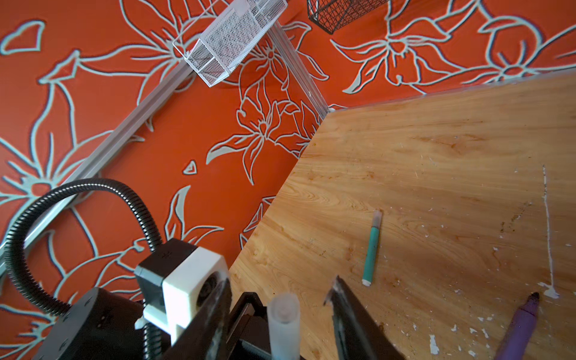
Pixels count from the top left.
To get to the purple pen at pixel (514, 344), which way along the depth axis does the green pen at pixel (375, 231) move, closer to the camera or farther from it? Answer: Closer.
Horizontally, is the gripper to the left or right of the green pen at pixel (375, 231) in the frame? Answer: Left.
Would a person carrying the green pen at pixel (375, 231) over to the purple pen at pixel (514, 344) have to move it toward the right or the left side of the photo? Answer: Right.
